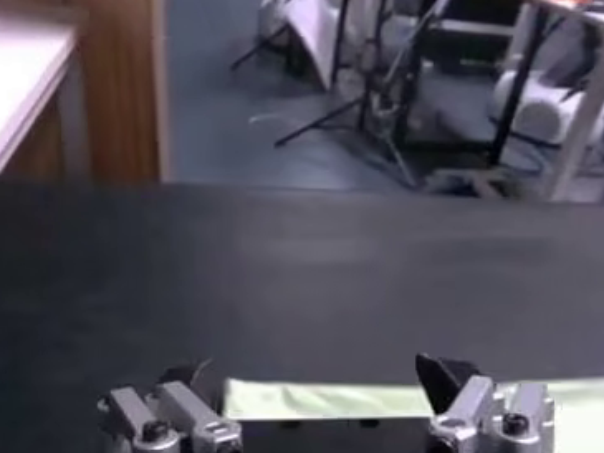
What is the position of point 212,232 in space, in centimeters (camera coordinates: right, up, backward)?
(-6.6, -0.5, -40.5)

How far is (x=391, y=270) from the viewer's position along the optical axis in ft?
1.295

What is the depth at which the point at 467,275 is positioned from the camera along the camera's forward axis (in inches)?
15.78

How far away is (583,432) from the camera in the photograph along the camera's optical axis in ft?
0.963

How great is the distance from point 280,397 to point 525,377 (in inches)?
5.88

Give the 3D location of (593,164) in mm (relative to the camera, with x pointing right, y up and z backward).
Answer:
(1419, 300, -2656)

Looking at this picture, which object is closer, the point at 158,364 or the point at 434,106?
the point at 158,364

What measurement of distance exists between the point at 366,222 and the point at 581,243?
7.20 inches

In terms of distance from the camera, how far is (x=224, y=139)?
2.403 m

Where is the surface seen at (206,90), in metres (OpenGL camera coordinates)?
(-0.505, 0.715, -2.875)

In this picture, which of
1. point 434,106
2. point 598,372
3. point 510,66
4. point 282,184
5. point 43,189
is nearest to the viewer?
point 598,372

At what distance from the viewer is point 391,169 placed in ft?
7.603

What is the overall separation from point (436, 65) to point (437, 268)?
3596 millimetres

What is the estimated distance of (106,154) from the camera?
102.5cm

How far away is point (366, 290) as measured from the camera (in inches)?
14.63

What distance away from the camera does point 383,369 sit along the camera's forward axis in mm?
314

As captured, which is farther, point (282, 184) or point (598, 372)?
point (282, 184)

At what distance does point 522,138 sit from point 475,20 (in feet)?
4.611

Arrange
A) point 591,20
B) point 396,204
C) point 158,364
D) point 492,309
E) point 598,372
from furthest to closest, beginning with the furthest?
point 591,20
point 396,204
point 492,309
point 598,372
point 158,364

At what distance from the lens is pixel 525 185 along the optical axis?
230.1cm

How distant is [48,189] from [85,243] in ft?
0.264
